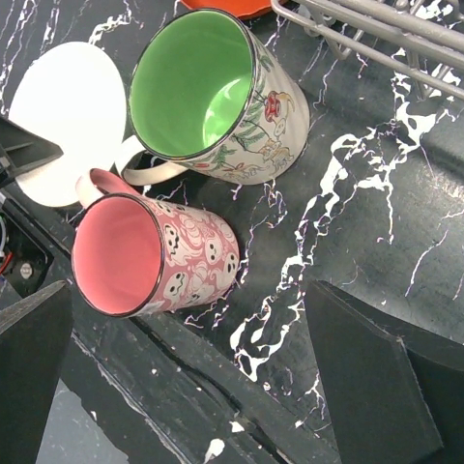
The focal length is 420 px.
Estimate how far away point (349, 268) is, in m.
0.32
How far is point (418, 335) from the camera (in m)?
0.09
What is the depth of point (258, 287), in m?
0.36
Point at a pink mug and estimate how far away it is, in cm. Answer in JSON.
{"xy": [156, 250], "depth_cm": 28.3}
